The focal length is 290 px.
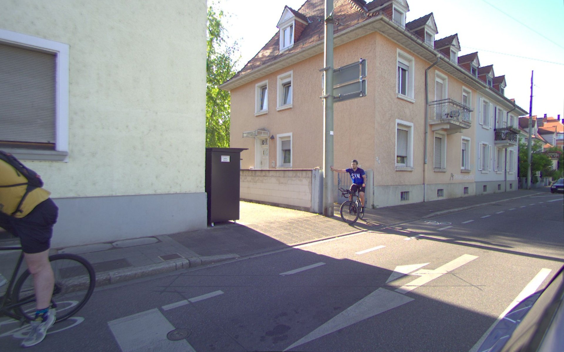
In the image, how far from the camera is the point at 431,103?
1543 centimetres

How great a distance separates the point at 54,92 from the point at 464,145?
2101cm

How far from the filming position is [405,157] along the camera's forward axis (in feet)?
47.3

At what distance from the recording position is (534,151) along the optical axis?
31348 mm

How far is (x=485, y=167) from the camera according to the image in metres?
22.3

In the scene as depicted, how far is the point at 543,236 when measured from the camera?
23.4 feet

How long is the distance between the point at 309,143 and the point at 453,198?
8651mm

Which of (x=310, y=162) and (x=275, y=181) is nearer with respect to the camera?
(x=275, y=181)

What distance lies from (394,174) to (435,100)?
18.6 feet

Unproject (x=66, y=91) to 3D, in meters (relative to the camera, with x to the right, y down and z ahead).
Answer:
(-3.93, -1.45, 5.41)

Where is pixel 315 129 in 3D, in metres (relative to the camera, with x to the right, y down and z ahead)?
(1.86, -2.09, 14.69)

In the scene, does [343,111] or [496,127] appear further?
[496,127]

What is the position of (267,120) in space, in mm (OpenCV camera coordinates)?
(-655, -3028, 17635)

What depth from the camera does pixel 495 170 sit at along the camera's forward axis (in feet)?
76.3

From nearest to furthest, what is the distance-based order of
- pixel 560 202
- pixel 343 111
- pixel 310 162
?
pixel 343 111, pixel 310 162, pixel 560 202

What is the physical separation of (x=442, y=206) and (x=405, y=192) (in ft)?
6.60

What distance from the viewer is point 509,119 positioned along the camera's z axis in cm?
2543

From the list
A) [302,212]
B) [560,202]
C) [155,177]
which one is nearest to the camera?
[155,177]

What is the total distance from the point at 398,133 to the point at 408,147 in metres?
1.17

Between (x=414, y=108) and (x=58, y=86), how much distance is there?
14010mm

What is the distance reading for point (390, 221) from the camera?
371 inches

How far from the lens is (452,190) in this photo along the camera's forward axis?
17.4m

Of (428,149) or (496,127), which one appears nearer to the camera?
(428,149)
